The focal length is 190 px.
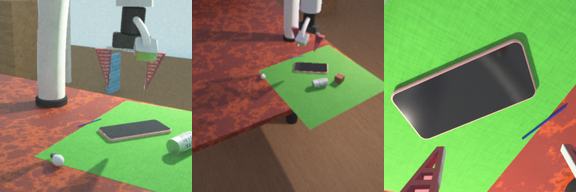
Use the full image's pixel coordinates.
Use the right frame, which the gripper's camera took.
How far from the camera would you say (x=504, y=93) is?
21.6cm

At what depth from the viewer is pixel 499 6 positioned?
0.178 m

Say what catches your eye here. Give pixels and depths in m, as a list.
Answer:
- phone (467, 90): 0.209 m

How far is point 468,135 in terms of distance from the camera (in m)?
0.252

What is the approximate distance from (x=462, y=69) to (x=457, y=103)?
0.042 meters

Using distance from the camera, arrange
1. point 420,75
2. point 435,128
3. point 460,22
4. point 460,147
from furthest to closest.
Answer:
point 460,147
point 435,128
point 420,75
point 460,22

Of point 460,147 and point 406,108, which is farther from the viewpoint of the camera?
point 460,147

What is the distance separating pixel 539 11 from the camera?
183mm

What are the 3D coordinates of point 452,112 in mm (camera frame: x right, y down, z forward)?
(-33, 20, 221)

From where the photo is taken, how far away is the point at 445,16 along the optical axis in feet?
0.583

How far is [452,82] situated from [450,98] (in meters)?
0.021

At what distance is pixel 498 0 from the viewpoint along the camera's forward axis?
175 millimetres

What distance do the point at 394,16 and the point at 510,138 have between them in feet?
0.665

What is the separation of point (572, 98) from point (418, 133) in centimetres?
20.1

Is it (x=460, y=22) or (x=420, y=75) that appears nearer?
(x=460, y=22)

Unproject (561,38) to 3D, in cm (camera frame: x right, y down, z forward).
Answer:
(8.8, -6.2, 19.9)

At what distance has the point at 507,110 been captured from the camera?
238mm

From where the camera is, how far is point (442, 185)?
0.969ft
